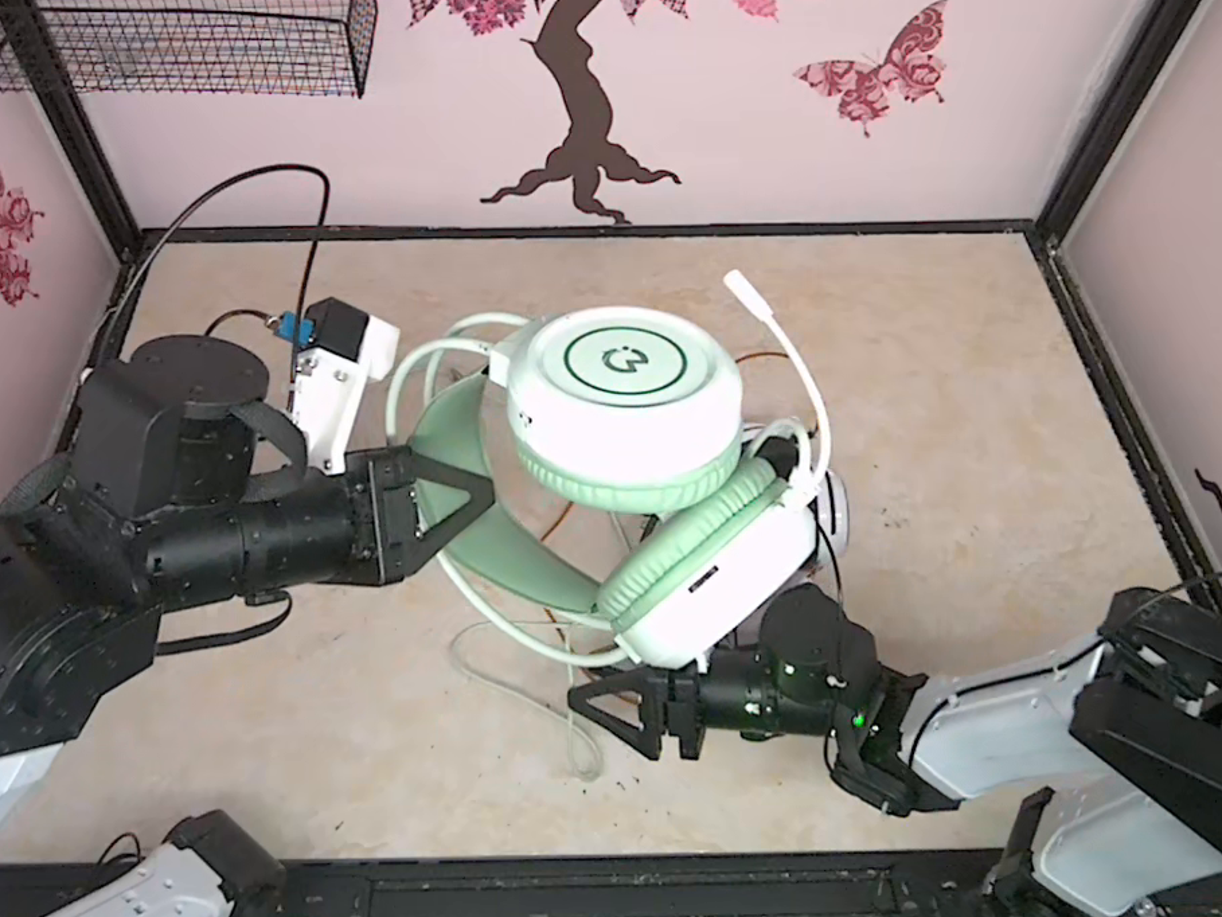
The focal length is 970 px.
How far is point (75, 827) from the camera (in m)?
0.80
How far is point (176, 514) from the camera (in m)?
0.41
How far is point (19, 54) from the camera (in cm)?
103.2
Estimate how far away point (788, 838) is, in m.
0.80
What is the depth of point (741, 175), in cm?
124.0
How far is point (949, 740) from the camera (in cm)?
60.6
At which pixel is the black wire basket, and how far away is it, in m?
(299, 19), 0.825 m
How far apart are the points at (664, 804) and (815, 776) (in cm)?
13.2
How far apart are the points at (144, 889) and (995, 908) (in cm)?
61.0
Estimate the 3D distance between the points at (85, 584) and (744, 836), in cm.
63.0
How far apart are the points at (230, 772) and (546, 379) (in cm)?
63.3
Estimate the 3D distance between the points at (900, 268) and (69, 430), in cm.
99.8
